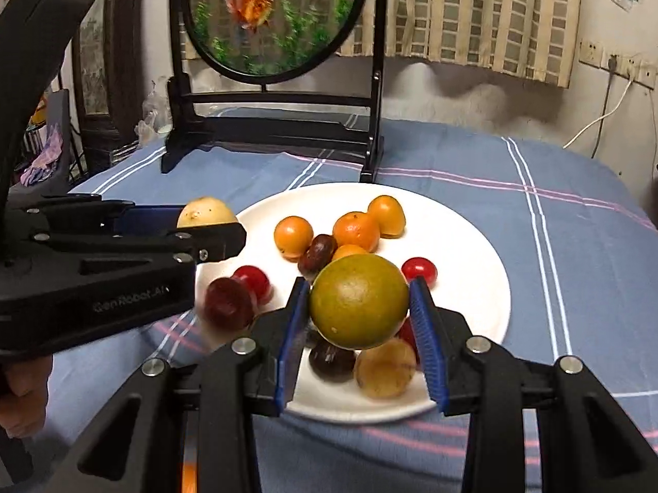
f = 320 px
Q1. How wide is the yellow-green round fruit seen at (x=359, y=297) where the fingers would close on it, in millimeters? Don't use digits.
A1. Thirty-six millimetres

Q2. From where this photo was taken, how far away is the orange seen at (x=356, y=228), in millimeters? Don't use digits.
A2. Two hundred eighty millimetres

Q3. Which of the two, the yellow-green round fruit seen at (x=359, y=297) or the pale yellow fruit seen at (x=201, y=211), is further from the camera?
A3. The pale yellow fruit

